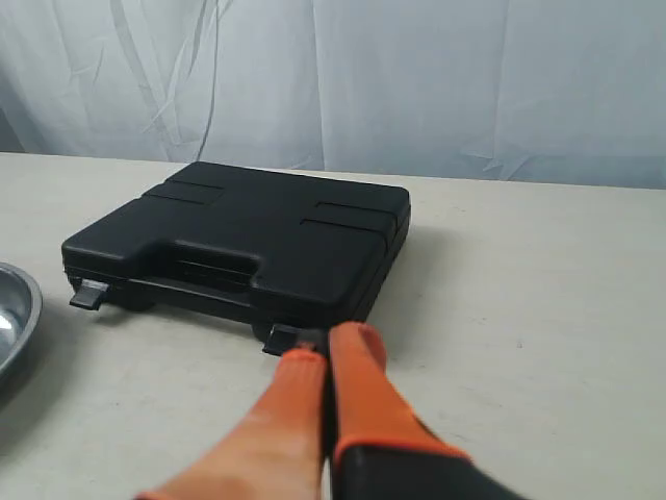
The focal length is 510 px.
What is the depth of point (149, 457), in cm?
32.7
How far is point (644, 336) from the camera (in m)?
0.404
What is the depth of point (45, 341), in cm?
42.6
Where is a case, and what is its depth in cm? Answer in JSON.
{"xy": [245, 240], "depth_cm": 45.1}
